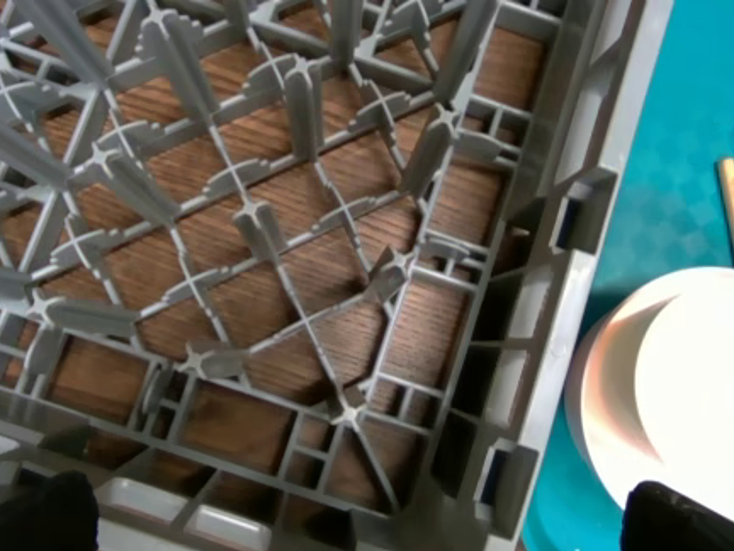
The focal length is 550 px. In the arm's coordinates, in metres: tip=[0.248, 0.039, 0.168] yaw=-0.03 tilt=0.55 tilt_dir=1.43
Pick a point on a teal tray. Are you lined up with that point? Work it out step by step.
Teal tray: at (721, 84)
Where the gripper would land: (334, 413)
Gap right in the picture: about 0.204 m
Gap up in the picture: about 0.174 m
Picture right, in the arm's axes = (cos(yaw), sin(yaw)) = (cos(-0.03), sin(-0.03)) = (1.000, -0.030)
Picture up, in the arm's axes = (-sin(yaw), cos(yaw)) = (0.030, 1.000)
Move = gap right * picture right + gap up * picture up = 0.204 * (1.000, -0.030) + 0.174 * (0.030, 1.000) = (0.209, 0.168) m
Goal = tip + move = (0.248, 0.039) + (0.209, 0.168) = (0.457, 0.207) m
Distance to move = sqrt(0.209^2 + 0.168^2) = 0.268 m
Lined up (within 0.02 m)? 0.268 >= 0.02, so no
